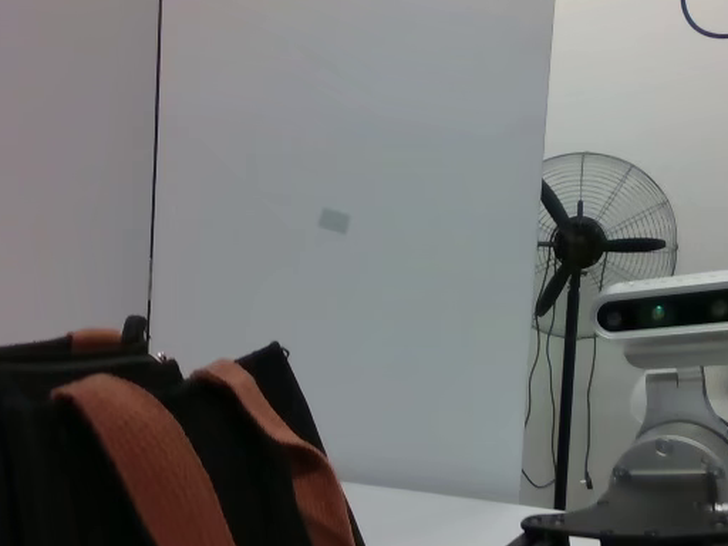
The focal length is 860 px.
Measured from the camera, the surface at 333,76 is 86 centimeters away.
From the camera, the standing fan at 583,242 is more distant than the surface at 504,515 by 169 centimeters.
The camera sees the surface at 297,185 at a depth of 88 centimeters.
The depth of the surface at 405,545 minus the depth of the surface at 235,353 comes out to -20 centimeters.
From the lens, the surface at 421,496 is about 83 centimeters away.
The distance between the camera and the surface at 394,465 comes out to 87 centimeters.
